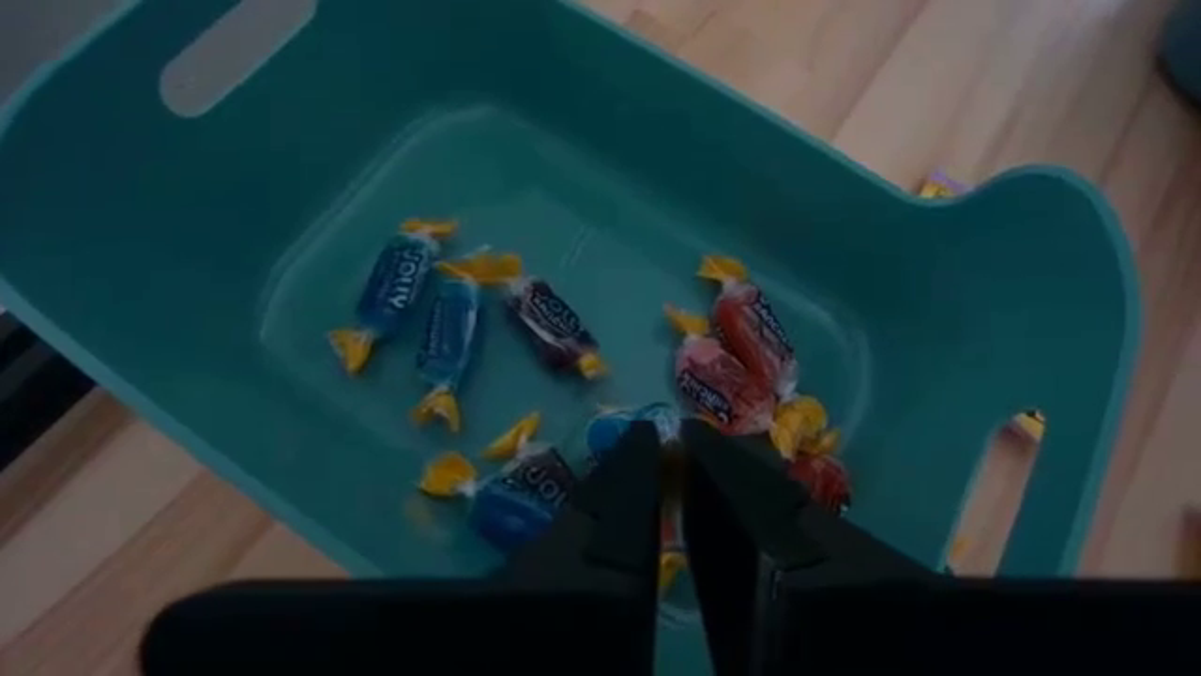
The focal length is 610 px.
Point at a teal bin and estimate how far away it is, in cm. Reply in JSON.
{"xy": [490, 113], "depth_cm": 20.6}
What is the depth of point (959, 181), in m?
0.226
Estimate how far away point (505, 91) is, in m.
0.200
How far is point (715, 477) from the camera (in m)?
0.081
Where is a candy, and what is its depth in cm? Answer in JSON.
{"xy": [410, 252], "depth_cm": 17.8}
